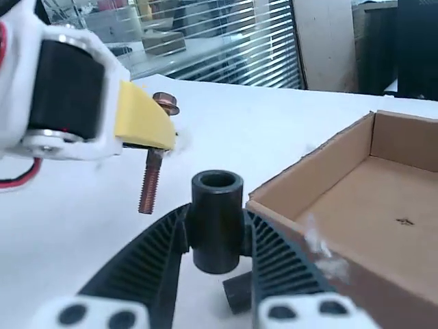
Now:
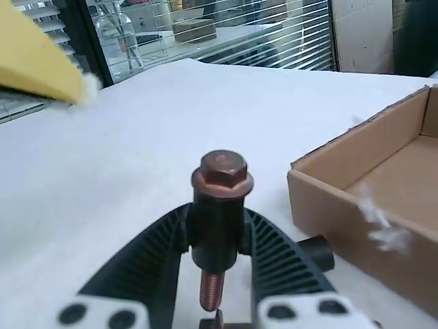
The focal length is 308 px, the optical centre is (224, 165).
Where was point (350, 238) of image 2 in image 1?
hidden
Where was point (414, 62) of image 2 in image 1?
[376, 70]
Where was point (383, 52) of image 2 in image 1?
[347, 61]
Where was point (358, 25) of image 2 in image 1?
[322, 36]
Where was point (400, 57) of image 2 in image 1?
[363, 65]
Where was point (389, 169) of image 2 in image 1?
[341, 191]
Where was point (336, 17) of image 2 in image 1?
[300, 29]
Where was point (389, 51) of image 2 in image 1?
[352, 60]
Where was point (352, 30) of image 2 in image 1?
[316, 41]
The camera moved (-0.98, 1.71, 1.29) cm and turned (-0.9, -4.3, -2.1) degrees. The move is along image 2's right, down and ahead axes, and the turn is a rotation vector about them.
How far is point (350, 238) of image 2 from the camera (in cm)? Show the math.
In image 1: hidden, so can't triangulate
Estimated depth ≈ 15.6 cm
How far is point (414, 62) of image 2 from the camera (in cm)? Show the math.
In image 1: (376, 70)
Lens distortion: small
Without the rotation = (376, 70) rotated by (0.9, 4.3, 2.1) degrees = (410, 67)
Parallax in y = 67 - 62 = 5 px, too small to triangulate
Estimated depth ≈ 147.6 cm
